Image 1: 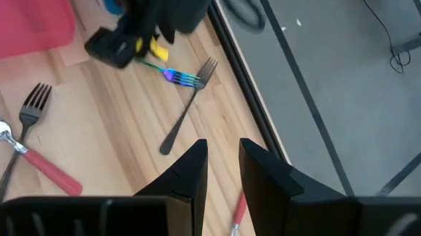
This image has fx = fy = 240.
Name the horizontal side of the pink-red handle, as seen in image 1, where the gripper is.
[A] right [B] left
[A]
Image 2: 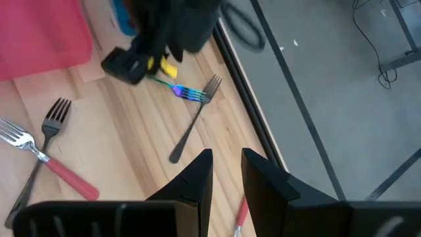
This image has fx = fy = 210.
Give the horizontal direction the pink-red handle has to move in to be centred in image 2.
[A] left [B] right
[B]
